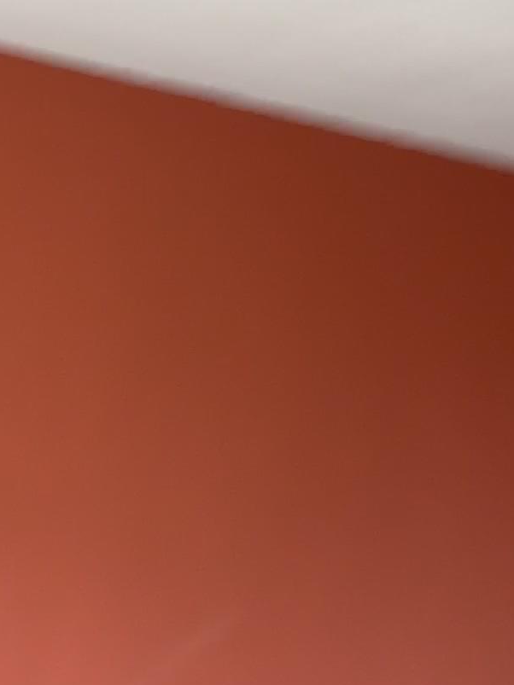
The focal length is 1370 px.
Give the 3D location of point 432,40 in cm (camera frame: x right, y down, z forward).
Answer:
(27, -47, 215)

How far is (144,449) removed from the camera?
2.33 m

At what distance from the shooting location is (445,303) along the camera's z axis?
2784 mm

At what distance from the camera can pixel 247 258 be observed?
249 centimetres

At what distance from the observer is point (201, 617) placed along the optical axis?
7.84 ft

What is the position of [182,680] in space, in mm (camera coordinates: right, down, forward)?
(-128, 583, 2355)

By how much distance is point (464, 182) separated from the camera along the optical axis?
2.83 metres

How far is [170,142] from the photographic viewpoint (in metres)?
2.41

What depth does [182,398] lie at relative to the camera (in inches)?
94.1

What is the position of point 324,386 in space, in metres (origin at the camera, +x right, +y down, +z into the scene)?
(0.12, 0.08, 2.58)

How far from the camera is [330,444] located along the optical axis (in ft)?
8.48

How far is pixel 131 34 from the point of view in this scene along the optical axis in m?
2.15
